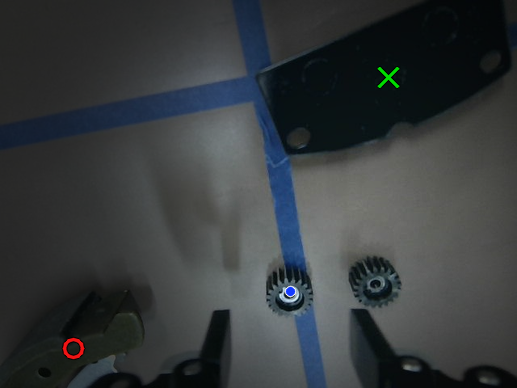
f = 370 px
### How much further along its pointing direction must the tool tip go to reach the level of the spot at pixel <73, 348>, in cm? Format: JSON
{"value_cm": 0.5}

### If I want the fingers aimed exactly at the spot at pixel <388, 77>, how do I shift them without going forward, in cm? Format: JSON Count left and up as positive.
{"left_cm": -3.5, "up_cm": 10.3}

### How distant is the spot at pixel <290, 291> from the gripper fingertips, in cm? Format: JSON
{"value_cm": 2.0}

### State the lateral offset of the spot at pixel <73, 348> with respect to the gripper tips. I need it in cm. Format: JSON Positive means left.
{"left_cm": 9.7}

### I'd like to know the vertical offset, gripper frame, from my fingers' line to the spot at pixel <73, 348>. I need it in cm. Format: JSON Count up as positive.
{"up_cm": -1.2}

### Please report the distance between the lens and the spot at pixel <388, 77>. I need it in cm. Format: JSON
{"value_cm": 13.8}

